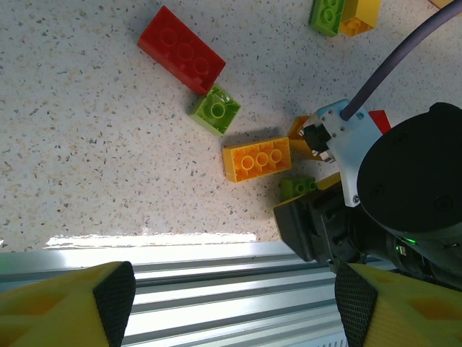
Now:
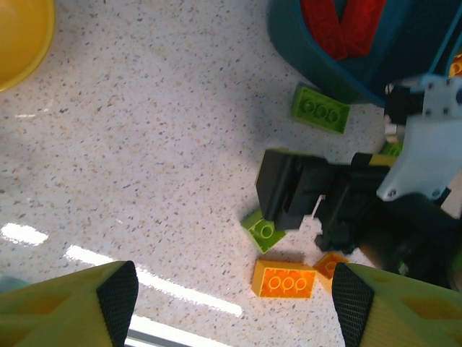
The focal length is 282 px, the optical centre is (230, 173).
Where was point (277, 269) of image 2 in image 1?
[245, 147]
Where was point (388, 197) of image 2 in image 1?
moved
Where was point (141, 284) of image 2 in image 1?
[105, 214]
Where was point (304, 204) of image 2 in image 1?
moved
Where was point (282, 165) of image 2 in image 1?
moved
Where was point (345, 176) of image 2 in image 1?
moved
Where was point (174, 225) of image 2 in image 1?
[113, 140]
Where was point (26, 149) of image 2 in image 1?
out of view
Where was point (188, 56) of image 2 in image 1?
out of view
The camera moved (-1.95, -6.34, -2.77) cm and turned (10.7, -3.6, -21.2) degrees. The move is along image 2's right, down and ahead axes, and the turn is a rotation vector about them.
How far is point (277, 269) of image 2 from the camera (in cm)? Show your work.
Match in image 1: (245, 147)
Lens distortion: small
With the camera's turn undone = (245, 147) rotated by (-10.7, 3.6, 21.2) degrees = (261, 209)
Parallax in y = 209 - 269 = -60 px
Pixels from centre = 209 - 173 = 36 px
Depth = (focal length * move down - pixels from centre * move ahead) / parallax = (282 * (-6.34) - 36 * (-2.77)) / (-60) = (-1787.88 - (-99.72)) / (-60) = -1688.16 / (-60) = 28.1 cm
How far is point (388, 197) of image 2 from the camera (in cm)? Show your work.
Match in image 1: it moved, so can't triangulate
Depth: about 17.8 cm
